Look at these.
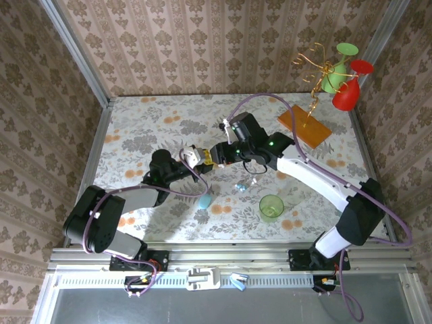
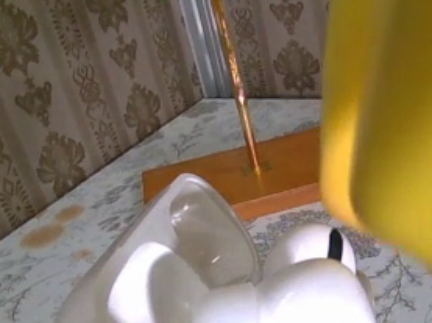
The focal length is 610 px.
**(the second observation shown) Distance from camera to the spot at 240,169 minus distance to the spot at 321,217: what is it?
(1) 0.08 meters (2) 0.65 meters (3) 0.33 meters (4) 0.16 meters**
(1)

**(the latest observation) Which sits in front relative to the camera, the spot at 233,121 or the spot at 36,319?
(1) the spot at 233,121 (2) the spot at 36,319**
(2)

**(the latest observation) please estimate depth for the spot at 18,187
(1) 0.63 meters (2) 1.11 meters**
(1)

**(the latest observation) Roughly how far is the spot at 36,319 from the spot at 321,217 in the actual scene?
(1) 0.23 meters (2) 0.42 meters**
(1)

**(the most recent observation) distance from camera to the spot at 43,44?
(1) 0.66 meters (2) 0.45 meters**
(1)

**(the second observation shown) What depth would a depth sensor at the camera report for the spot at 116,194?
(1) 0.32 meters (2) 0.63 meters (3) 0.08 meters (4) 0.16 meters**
(2)

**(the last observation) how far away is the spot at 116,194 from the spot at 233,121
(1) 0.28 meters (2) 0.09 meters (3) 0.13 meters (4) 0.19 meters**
(4)

